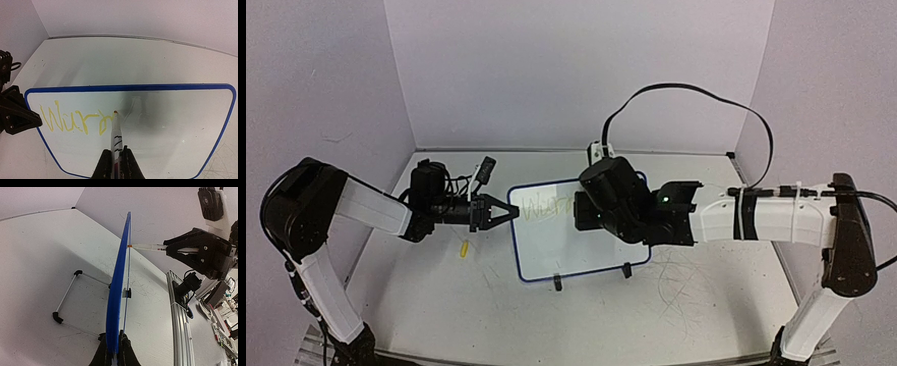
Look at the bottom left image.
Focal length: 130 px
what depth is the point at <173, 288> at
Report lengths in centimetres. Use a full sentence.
Relative to the camera, the point at <173, 288> sits at a depth of 61.9 cm.
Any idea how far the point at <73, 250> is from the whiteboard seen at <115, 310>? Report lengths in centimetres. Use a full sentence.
The distance separating the point at <73, 250> and the whiteboard seen at <115, 310> is roughly 38.0 cm.
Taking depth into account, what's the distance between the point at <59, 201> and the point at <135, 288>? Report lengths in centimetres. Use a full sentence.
The Euclidean distance from the point at <59, 201> to the point at <135, 288> measures 58.3 cm.
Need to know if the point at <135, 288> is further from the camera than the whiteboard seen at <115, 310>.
Yep.
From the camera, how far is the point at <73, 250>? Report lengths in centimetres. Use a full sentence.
The distance from the camera to the point at <73, 250> is 39.7 cm.
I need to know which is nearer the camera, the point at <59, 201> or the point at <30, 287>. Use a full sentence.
For the point at <59, 201> versus the point at <30, 287>, closer to the camera is the point at <30, 287>.
